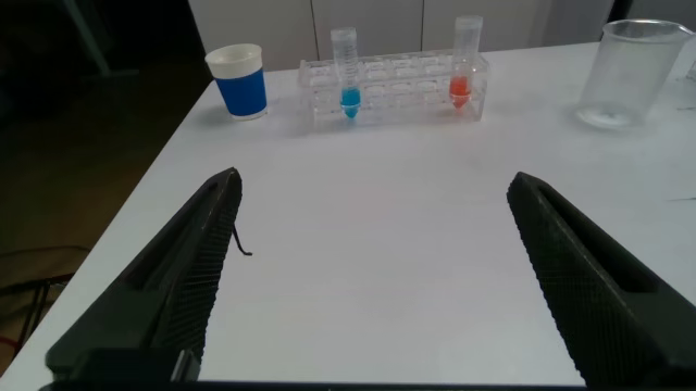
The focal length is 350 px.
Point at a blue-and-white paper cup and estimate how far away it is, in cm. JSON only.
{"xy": [235, 64], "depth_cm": 46.6}
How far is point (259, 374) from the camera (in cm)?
24.3
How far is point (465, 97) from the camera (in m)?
0.455
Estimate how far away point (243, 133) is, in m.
0.497
